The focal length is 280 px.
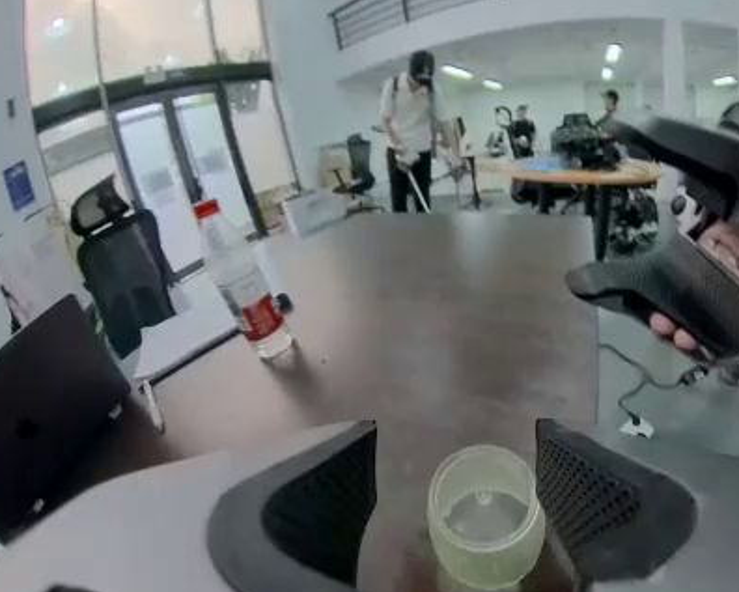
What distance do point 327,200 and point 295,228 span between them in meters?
0.620

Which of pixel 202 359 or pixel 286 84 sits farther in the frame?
pixel 286 84

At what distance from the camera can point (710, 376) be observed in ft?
2.077

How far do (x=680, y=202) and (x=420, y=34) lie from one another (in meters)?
4.926

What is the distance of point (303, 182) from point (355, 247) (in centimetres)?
427.6

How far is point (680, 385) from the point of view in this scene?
27.27 inches

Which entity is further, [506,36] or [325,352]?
[506,36]

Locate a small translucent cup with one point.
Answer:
(484, 516)

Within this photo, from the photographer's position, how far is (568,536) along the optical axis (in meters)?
0.068

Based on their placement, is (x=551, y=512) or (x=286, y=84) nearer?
(x=551, y=512)

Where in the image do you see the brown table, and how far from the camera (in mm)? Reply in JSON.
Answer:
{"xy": [452, 299], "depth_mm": 429}

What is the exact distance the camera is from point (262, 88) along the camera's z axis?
3.832m

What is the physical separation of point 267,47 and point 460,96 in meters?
3.399

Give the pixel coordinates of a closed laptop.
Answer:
[13, 411]

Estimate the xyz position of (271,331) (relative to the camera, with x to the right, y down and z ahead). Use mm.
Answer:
(-140, 50, 412)

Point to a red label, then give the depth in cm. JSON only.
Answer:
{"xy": [258, 316], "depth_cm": 39.5}

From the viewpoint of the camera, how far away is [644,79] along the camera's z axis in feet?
7.443

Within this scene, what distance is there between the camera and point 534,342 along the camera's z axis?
29.9 cm

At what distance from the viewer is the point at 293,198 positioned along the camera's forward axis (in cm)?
394.3

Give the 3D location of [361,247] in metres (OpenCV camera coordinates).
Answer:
(-0.024, -0.125, 0.743)

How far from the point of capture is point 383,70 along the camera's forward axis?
4.082 metres
